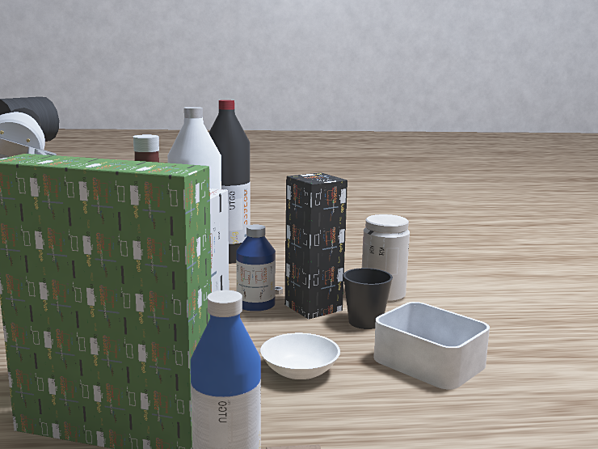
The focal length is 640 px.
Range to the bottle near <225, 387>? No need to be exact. ~55 centimeters
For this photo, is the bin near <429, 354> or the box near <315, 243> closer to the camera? the bin
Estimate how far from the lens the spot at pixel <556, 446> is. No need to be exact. ~69 centimeters
